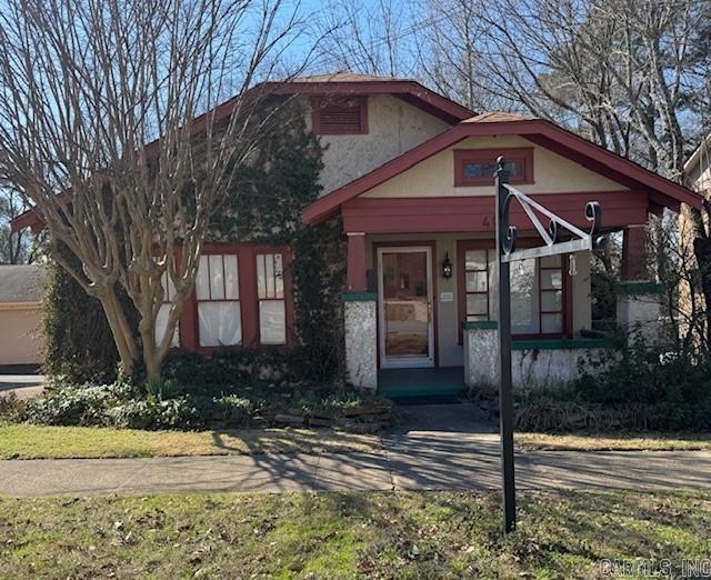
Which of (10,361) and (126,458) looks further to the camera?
(10,361)

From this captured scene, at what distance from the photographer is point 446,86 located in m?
16.8

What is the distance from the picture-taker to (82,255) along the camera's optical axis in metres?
8.50

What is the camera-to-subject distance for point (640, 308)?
348 inches

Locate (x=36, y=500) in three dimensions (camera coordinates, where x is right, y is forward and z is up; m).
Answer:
(-2.77, 4.96, -1.83)

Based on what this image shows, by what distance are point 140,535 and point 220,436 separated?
9.79 ft

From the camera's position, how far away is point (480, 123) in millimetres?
8602

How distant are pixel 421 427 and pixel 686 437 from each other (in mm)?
3236

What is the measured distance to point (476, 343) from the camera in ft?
29.8

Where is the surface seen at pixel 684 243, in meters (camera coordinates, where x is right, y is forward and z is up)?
(5.16, 8.95, 0.72)

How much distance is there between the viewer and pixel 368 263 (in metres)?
11.0

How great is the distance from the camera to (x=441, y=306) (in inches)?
440

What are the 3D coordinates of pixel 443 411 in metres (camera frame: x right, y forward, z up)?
(1.30, 8.41, -1.79)

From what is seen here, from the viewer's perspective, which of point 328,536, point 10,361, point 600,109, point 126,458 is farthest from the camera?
point 10,361

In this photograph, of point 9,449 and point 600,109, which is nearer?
point 9,449

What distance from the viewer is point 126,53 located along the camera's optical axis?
777cm

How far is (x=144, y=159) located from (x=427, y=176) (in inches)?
167

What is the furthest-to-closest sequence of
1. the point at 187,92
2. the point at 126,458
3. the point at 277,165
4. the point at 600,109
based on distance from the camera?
the point at 600,109 → the point at 277,165 → the point at 187,92 → the point at 126,458

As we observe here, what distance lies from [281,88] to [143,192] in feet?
9.96

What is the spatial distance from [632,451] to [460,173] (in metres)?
4.75

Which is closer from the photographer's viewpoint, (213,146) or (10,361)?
(213,146)

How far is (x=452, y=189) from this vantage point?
355 inches

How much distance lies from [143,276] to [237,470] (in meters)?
4.03
